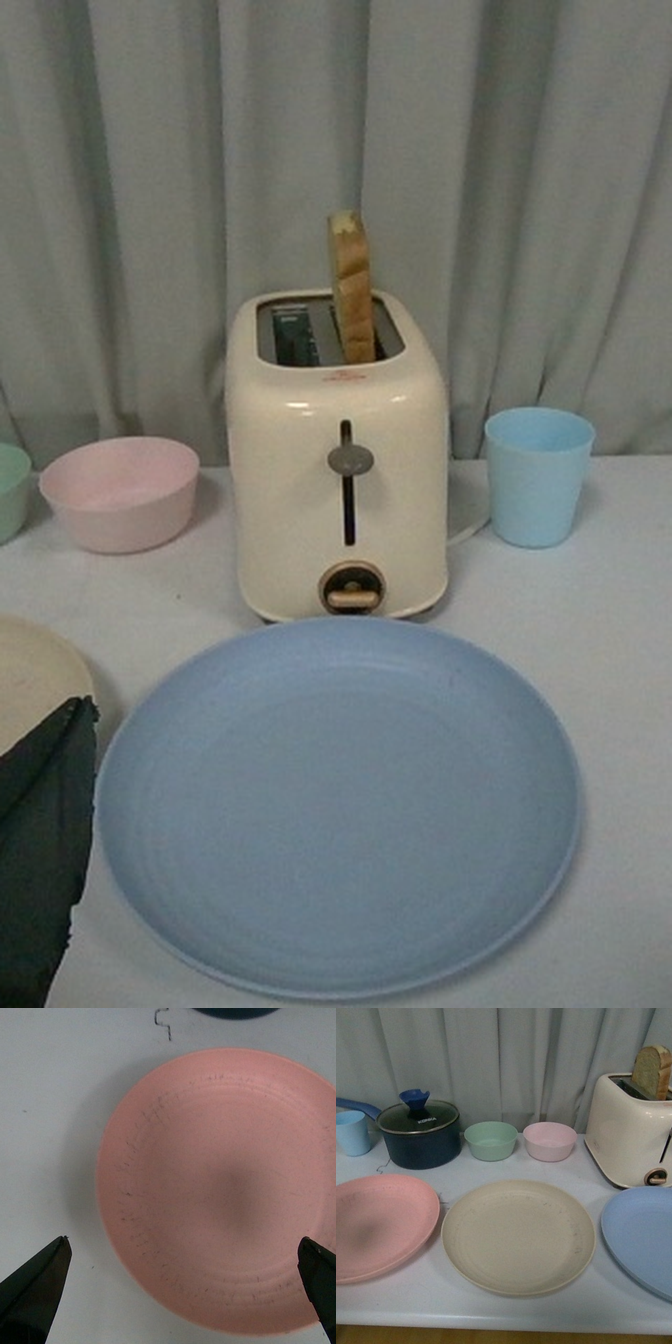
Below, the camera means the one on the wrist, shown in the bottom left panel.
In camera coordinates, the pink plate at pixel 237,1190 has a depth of 23 centimeters.
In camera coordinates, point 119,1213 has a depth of 21 centimeters.
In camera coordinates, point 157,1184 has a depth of 23 centimeters.
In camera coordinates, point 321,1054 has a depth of 28 centimeters.
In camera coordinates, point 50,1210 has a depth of 22 centimeters.
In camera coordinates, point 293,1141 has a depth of 25 centimeters.
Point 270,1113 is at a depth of 26 centimeters.
